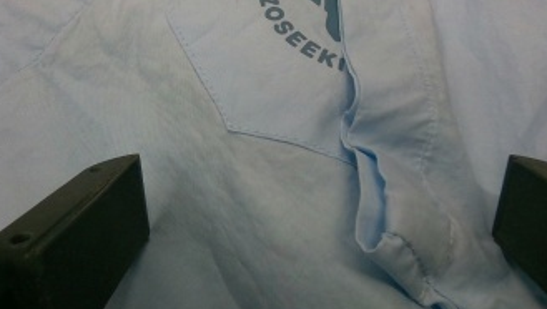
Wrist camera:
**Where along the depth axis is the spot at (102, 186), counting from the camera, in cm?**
7.2 cm

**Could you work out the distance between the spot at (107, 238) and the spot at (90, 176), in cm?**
1.3 cm

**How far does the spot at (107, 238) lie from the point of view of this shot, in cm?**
7.4 cm

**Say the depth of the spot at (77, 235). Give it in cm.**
6.4 cm

